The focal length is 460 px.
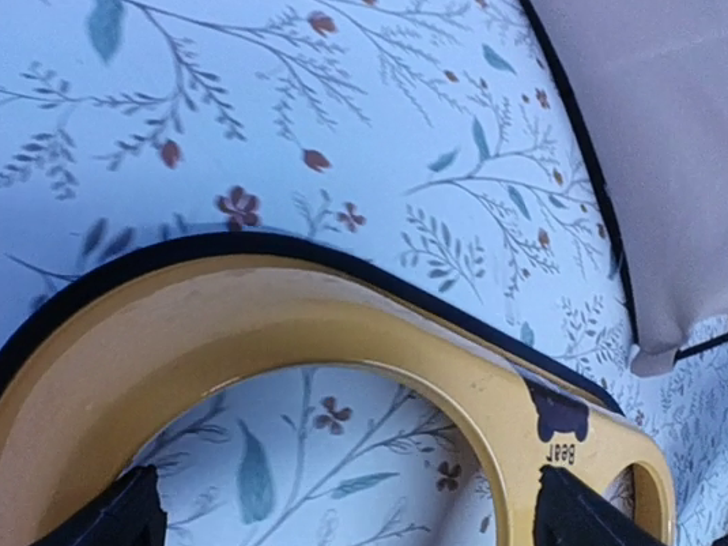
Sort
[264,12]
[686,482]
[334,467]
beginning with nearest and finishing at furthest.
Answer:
1. [334,467]
2. [264,12]
3. [686,482]

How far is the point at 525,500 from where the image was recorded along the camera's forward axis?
14.6cm

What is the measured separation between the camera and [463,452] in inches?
7.39

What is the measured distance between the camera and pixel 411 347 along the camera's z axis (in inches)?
5.06

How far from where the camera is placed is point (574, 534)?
0.08 meters

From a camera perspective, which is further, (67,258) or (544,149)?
(544,149)

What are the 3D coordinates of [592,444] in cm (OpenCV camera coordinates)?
(9.5, 7.1, 16.7)

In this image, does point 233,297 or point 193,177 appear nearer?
point 233,297

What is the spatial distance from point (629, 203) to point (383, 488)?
0.24 meters

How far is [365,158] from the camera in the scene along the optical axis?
0.625ft

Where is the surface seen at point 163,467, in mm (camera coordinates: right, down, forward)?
(-60, 60, 124)

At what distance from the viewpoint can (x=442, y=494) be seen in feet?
0.58

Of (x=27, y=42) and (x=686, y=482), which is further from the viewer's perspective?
(x=686, y=482)

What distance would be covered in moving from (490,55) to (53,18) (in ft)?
0.80

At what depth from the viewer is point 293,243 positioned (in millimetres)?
164

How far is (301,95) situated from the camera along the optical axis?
0.590 feet

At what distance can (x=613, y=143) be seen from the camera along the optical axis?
27.6cm

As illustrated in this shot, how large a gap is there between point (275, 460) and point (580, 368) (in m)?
0.19

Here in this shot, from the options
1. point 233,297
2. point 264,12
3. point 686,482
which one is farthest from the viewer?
point 686,482

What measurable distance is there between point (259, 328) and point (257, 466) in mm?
61

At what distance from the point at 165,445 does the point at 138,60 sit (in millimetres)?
134

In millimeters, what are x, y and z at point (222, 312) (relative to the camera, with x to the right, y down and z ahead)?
(-33, 9, 103)
